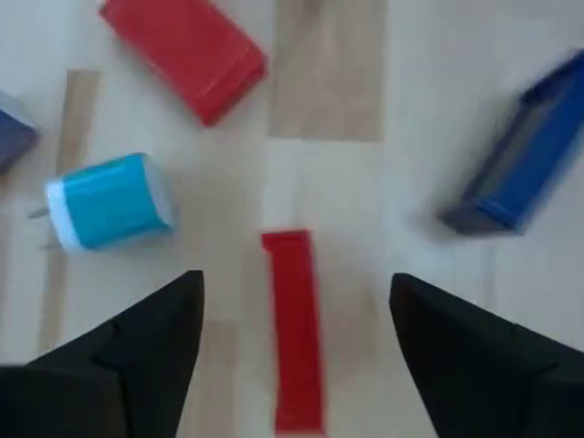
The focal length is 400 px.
* **depth to the wider red block seen at <186, 55> (centimeters):** 14.3
* **depth to the dark blue rectangular block seen at <535, 139> (centimeters):** 12.4
* **depth to the point at <39, 85> (centimeters):** 15.8
* **depth to the thin flat red bar seen at <291, 323> (centimeters):** 11.8
* **depth to the small light-blue plug adapter seen at <104, 200> (centimeters):** 12.5
* **depth to the pale wooden table seen at <335, 110> (centimeters):** 15.9
* **the thin flat red bar seen at <291, 323>–the small light-blue plug adapter seen at <104, 200> distance (centimeters):** 7.2
* **depth to the point at <477, 79> (centimeters):** 16.1
